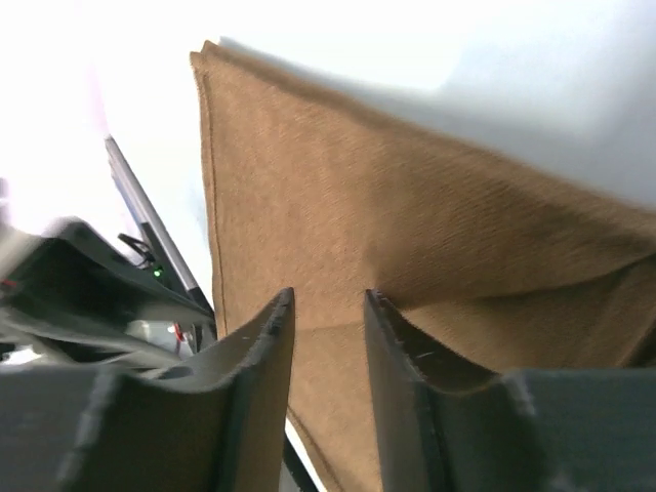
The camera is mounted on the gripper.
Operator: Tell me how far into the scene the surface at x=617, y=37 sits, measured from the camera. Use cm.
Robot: 8.8 cm.
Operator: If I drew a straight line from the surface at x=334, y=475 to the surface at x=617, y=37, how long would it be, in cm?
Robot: 27.1 cm.
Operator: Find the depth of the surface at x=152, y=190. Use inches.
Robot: 19.4 in.
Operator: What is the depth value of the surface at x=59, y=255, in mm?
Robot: 285 mm.
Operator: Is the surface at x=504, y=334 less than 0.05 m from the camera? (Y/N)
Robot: N.
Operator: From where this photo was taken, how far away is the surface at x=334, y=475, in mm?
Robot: 262 mm.
